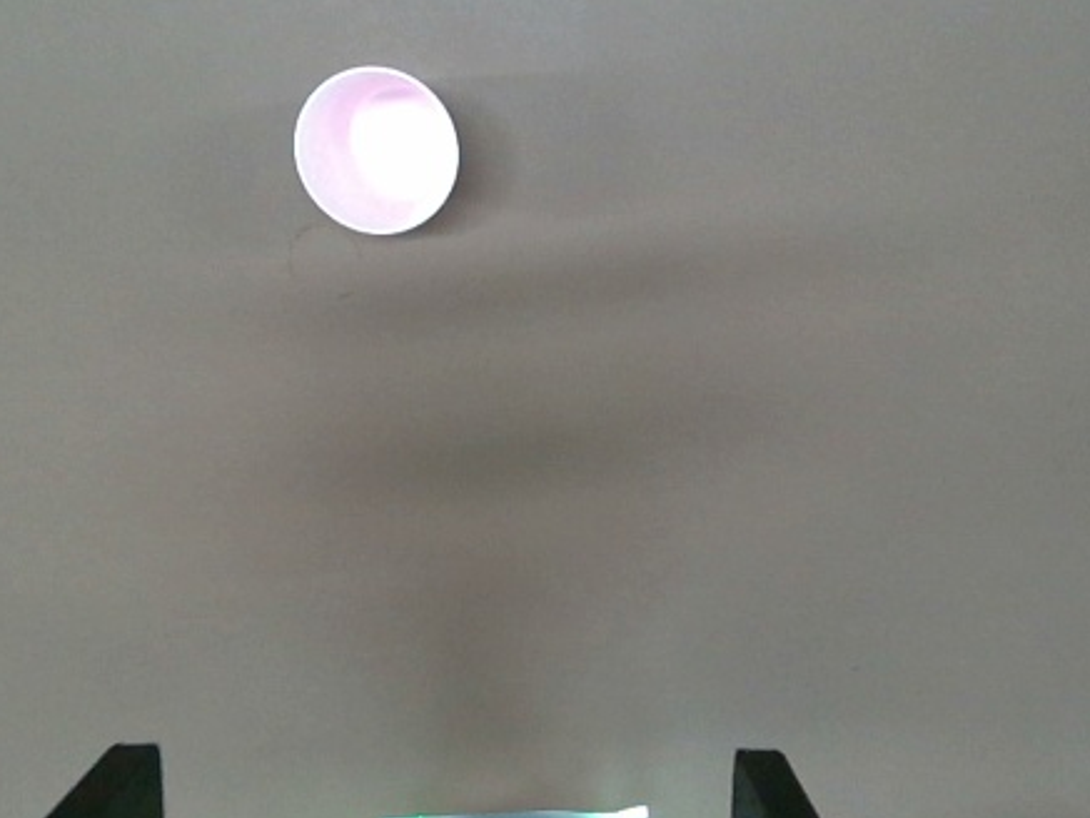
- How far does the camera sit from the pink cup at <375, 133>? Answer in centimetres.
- 50.6cm
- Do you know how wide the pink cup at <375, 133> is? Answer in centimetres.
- 8.2cm
